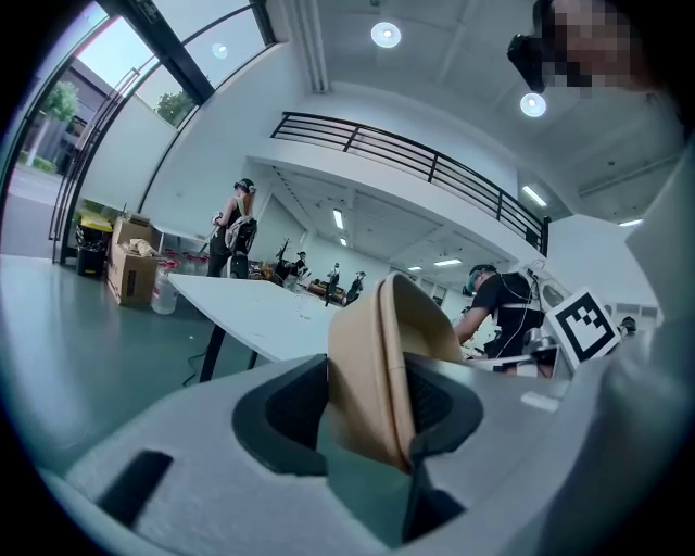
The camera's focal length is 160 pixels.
1. Does the surface at (285, 173) appear deeper in the image than the surface at (375, 180)? Reply YES or NO.
YES
2. Depth reading at the surface at (337, 210)?
Approximately 364 cm
3. How far does the camera sit from the surface at (445, 198)?
Approximately 226 cm
